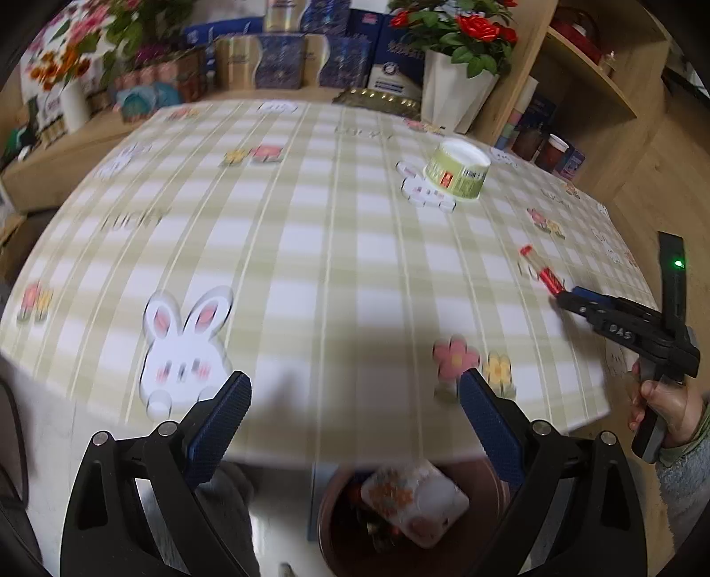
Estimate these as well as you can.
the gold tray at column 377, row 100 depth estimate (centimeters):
58.2
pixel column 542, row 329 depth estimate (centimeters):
22.7
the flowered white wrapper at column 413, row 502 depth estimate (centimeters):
31.0
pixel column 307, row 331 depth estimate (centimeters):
18.6
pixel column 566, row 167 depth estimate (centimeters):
60.6
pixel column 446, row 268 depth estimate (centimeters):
24.4
